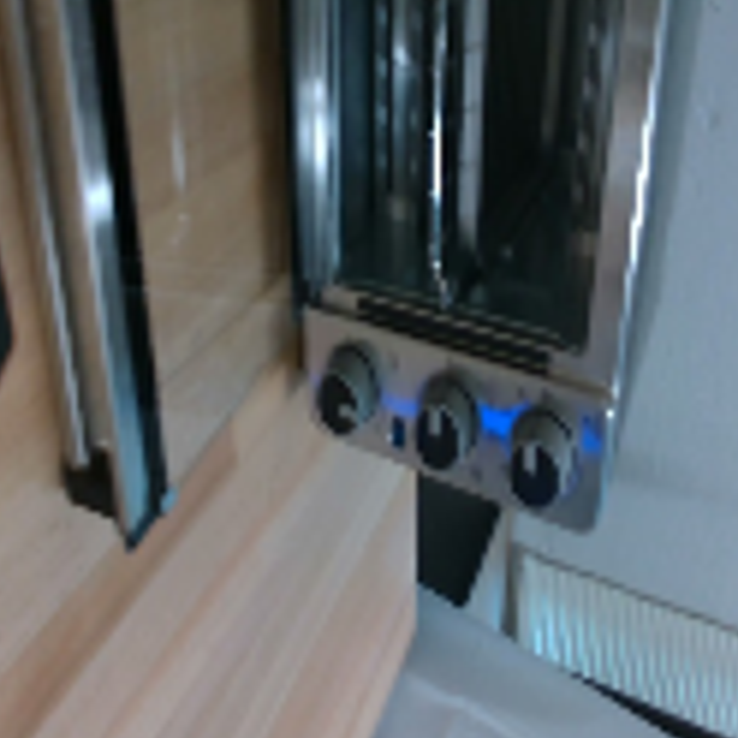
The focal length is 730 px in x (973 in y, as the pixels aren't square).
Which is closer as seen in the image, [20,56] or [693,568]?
[20,56]

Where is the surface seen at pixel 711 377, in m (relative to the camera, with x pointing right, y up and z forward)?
(0.515, -0.010, 1.116)

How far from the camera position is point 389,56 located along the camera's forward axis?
0.491 metres

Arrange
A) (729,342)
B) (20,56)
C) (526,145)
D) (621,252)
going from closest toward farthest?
(20,56) < (621,252) < (526,145) < (729,342)

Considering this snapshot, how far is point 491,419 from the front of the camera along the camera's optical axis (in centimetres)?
42.8

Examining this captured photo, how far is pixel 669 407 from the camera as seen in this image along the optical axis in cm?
115.4

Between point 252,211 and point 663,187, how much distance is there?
0.245 metres

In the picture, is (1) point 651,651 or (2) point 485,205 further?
(1) point 651,651

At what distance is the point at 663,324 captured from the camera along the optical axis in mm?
1124

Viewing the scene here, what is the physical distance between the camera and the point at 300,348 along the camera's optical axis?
1.681 feet

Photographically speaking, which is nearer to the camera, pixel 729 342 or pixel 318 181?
pixel 318 181

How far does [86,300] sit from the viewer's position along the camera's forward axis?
0.294m

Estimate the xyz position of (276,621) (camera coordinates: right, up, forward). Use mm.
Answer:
(-67, -137, 533)

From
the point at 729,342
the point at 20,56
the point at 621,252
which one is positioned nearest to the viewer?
the point at 20,56

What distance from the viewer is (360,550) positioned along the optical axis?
0.660 metres

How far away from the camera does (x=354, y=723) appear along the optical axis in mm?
700

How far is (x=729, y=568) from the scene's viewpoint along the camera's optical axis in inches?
45.99

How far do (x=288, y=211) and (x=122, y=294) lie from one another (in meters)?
0.172

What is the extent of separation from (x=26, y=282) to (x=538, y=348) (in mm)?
257

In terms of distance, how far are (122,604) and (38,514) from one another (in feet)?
0.241

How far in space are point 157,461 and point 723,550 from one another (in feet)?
3.548

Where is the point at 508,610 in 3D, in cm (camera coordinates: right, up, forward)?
(25.5, -33.0, 134.8)

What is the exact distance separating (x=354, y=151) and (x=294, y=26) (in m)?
0.090
